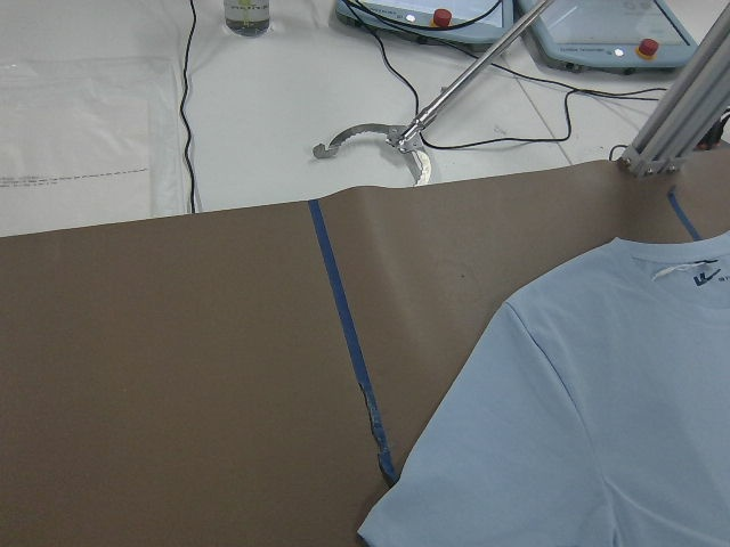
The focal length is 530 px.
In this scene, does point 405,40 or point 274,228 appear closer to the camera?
point 274,228

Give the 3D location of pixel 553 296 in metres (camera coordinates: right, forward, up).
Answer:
(0.178, 0.501, -0.019)

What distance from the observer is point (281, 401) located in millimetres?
415

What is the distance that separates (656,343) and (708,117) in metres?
0.253

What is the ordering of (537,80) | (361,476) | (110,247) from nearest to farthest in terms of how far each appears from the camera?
(361,476) → (110,247) → (537,80)

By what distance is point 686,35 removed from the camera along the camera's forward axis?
933 millimetres

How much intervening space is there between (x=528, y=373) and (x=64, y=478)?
0.364m

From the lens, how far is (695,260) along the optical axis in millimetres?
551

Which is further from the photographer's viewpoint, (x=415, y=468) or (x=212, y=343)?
(x=212, y=343)

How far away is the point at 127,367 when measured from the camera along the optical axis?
415 mm

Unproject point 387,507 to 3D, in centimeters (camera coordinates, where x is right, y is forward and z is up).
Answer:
(1.5, 37.9, -16.5)

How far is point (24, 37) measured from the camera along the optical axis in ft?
2.504

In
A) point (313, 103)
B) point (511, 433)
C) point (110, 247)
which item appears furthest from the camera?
point (313, 103)

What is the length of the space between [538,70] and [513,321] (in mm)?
578

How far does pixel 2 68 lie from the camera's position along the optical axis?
72.4 centimetres

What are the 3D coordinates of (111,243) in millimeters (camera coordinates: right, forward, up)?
(-227, 473, 30)

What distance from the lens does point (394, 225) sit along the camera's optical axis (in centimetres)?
52.4

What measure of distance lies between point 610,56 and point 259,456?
2.770 feet

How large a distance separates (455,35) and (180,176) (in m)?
0.500

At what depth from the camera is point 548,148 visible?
2.562 ft

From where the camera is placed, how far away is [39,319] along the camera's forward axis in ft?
1.398

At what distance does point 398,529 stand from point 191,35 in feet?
2.494
